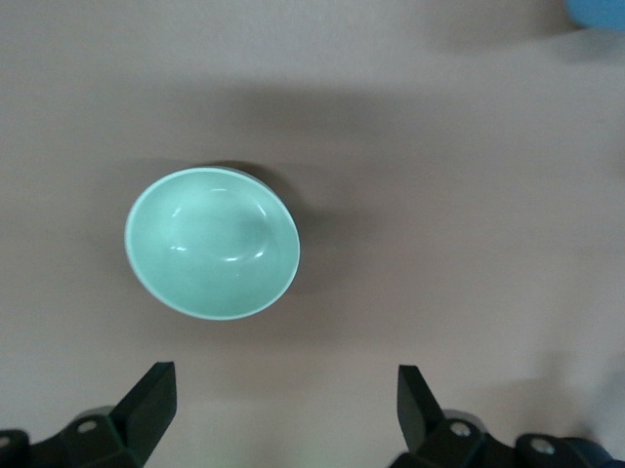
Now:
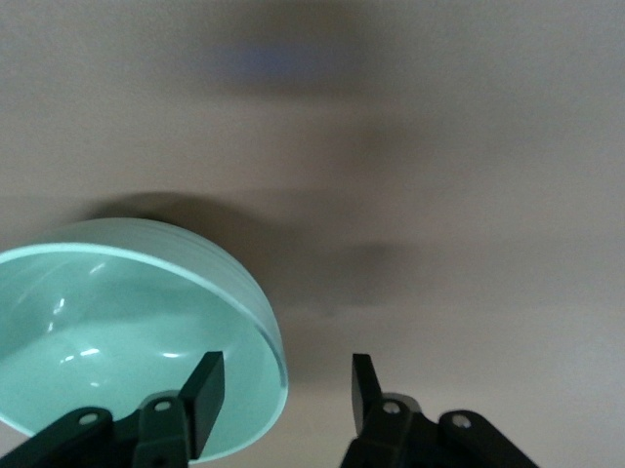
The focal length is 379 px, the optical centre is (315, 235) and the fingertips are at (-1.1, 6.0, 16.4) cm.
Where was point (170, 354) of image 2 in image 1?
[230, 258]
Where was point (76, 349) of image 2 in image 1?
[175, 243]
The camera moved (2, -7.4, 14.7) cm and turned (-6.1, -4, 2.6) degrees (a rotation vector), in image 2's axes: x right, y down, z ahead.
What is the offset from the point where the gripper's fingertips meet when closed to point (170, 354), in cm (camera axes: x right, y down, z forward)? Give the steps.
Match in image 1: (230, 258)
Lens distortion: small
With the camera's turn undone = (230, 258) rotated by (6.1, 4, -2.6) degrees = (258, 221)
Parallax in y = 221 - 354 = -133 px
Pixels from centre = 221 - 235 = -14 px
Depth = (focal length * move down - pixels from centre * move ahead) / parallax = (379 * (-7.4) - (-14) * 14.7) / (-133) = (-2804.6 - (-205.8)) / (-133) = -2598.8 / (-133) = 19.5 cm
Right of the camera = (x - centre x) * depth / focal length = (170 - 315) * 19.5 / 379 = -7.5 cm
Down from the camera = (y - centre y) * depth / focal length = (354 - 235) * 19.5 / 379 = 6.1 cm
Offset = (right, down, depth) - fingertips = (-7.5, 6.1, 19.5) - (-1.1, 6.0, 16.4) = (-6.4, 0.1, 3.1) cm
Would closing now pinch that exact spot? no
